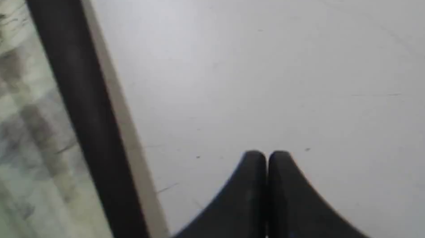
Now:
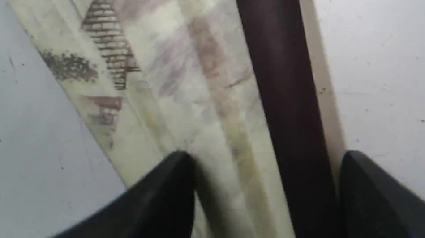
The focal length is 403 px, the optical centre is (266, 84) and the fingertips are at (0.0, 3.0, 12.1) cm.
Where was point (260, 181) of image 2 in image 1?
[88, 218]
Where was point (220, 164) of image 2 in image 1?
[54, 209]
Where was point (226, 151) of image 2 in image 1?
[59, 199]
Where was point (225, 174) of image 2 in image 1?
[59, 216]
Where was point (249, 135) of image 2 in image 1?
[77, 186]
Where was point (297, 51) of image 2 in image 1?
[108, 122]
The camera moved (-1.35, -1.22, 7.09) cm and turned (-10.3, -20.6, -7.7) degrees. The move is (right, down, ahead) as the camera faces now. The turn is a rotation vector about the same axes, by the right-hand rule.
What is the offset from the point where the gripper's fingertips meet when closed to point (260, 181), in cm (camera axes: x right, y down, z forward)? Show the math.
In image 1: (88, 218)
Lens distortion: small
With the camera's turn undone = (88, 218) rotated by (10.3, 20.6, 7.7) degrees = (237, 120)
Parallax in y = 120 - 181 = -61 px
Pixels from centre = 120 - 84 = 36 px
Depth = (focal length * move down - pixels from centre * move ahead) / parallax = (403 * (-1.22) - 36 * 7.09) / (-61) = (-491.66 - 255.24) / (-61) = -746.9 / (-61) = 12.2 cm
Right of the camera = (x - centre x) * depth / focal length = (260 - 266) * 12.2 / 403 = -0.2 cm
Down from the camera = (y - centre y) * depth / focal length = (181 - 84) * 12.2 / 403 = 2.9 cm
From the fingertips = (right, down, depth) - fingertips = (-0.2, 2.9, 12.2) - (0.0, 3.0, 12.1) = (-0.2, -0.1, 0.1) cm
Would closing now pinch that exact spot? yes
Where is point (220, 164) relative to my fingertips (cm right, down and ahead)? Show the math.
In image 1: (54, 209)
Lens distortion: small
With the camera's turn undone = (54, 209) rotated by (10.3, 20.6, 7.7) degrees = (211, 107)
Parallax in y = 107 - 164 = -57 px
Pixels from centre = 107 - 84 = 23 px
Depth = (focal length * move down - pixels from centre * move ahead) / parallax = (403 * (-1.22) - 23 * 7.09) / (-57) = (-491.66 - 163.07) / (-57) = -654.73 / (-57) = 11.5 cm
Right of the camera = (x - centre x) * depth / focal length = (220 - 266) * 11.5 / 403 = -1.3 cm
Down from the camera = (y - centre y) * depth / focal length = (164 - 84) * 11.5 / 403 = 2.3 cm
From the fingertips = (right, down, depth) - fingertips = (-1.3, 2.3, 11.5) - (0.0, 3.0, 12.1) = (-1.3, -0.7, -0.6) cm
Would closing now pinch that exact spot? yes
